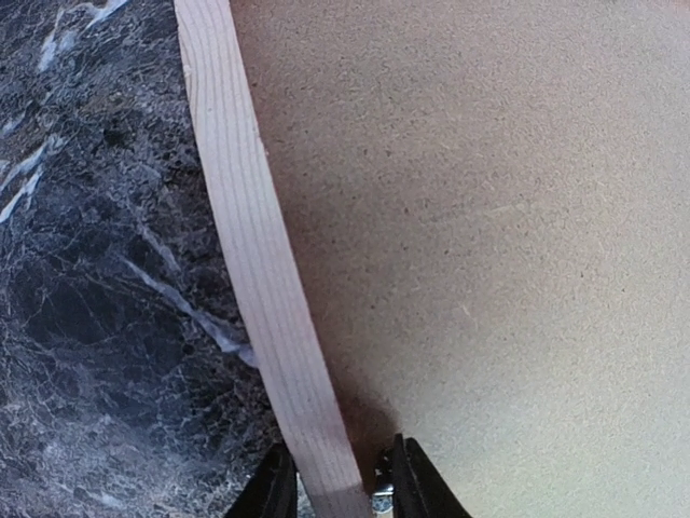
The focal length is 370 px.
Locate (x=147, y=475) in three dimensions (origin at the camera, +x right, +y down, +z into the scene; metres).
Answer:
(-0.064, 0.073, 0.101)

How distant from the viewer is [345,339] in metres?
0.095

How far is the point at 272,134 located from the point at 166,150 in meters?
0.034

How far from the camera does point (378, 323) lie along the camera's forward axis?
0.095 meters

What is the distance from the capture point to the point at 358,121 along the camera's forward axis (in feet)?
0.307

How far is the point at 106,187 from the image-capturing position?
97 millimetres

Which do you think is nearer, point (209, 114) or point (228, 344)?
point (209, 114)

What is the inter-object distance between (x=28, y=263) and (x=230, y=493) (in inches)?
4.06

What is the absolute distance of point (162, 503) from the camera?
0.332ft

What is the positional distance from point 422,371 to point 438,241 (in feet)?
0.117

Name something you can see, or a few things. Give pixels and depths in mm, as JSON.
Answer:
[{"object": "pale rail", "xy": [253, 248], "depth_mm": 83}]

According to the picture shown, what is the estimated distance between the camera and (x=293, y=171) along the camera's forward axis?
93mm

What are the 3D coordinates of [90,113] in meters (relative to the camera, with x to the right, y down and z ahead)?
(-0.080, -0.048, 0.096)

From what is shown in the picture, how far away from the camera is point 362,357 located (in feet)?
0.313

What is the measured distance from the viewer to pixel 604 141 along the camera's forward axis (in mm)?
98

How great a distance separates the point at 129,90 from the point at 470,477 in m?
0.164
